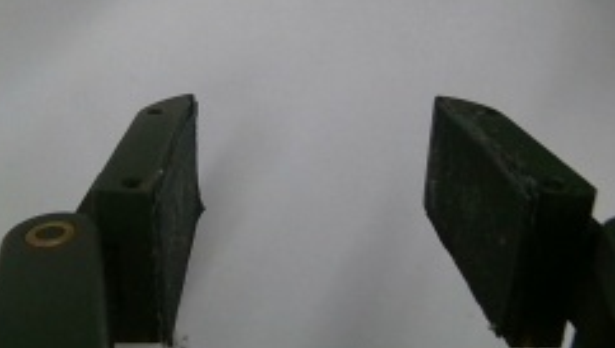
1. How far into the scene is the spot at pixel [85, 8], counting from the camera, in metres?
Approx. 0.144 metres
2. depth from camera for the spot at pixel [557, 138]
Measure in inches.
Approx. 7.5 inches
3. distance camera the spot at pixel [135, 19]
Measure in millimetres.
Approx. 149 millimetres
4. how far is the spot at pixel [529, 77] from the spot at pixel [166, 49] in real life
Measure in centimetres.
Approx. 12.5 centimetres
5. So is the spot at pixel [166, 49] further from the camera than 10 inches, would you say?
No
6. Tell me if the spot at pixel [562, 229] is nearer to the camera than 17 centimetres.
Yes
